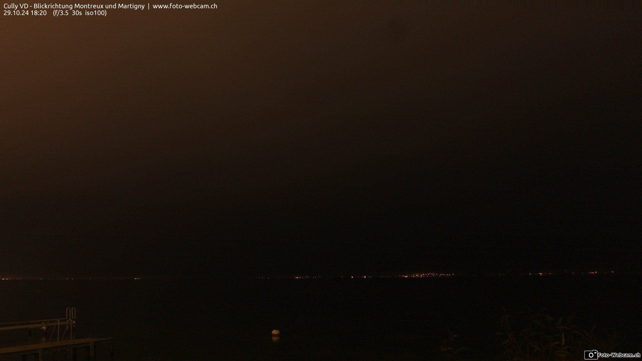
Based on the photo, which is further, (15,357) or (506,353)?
(15,357)

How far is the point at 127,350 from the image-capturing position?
31.4 metres

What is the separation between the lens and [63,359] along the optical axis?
20.8m

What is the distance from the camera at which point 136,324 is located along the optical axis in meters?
47.5

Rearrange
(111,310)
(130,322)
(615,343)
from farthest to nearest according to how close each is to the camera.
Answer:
(111,310) > (130,322) > (615,343)

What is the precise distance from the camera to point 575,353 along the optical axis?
8.98 m

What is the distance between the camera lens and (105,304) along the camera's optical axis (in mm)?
76875

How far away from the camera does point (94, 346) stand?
21.2m

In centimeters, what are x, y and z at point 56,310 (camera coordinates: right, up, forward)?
(-3280, -1608, 6556)

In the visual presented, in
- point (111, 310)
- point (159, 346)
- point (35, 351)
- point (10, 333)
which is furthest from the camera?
point (111, 310)

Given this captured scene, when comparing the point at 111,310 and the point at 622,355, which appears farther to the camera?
the point at 111,310

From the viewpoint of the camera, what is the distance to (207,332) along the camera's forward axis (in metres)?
41.6

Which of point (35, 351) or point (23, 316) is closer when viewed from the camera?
point (35, 351)

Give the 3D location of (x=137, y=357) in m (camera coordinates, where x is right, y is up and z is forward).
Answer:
(-10.00, -9.64, 28.77)

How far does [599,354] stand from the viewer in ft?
27.3

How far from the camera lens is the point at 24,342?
64.2ft

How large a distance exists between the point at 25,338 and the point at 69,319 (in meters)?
21.1

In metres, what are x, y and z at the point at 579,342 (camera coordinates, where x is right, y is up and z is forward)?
(4.23, -2.65, 8.65)

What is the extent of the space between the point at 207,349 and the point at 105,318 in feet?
85.6

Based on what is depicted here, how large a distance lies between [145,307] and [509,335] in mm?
69331

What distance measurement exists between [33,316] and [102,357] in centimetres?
3344

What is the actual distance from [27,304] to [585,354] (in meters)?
82.9

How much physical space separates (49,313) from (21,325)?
45.0 meters
